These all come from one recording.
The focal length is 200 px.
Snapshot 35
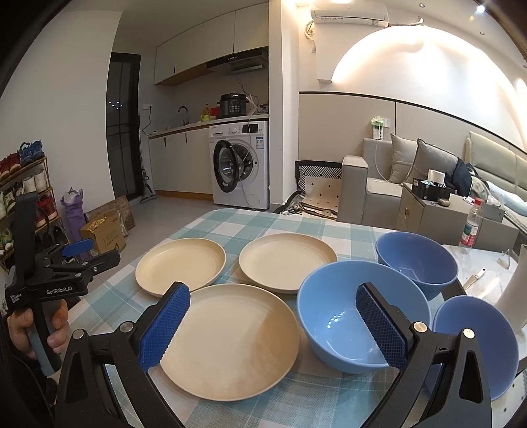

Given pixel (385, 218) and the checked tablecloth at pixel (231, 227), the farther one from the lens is pixel (385, 218).
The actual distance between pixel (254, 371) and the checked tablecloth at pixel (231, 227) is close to 0.4 meters.
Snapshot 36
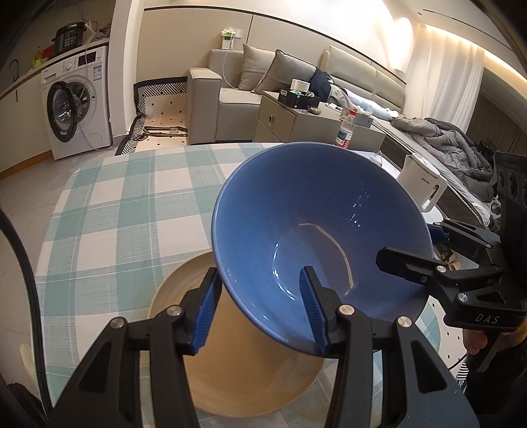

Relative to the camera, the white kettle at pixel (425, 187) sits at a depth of 0.5 meters.
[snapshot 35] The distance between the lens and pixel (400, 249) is 0.3 meters.
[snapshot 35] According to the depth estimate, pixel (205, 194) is 2.2 meters from the camera.
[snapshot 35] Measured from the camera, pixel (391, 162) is 1.6 meters away.
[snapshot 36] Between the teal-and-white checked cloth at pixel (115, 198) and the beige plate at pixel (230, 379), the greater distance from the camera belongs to the teal-and-white checked cloth.
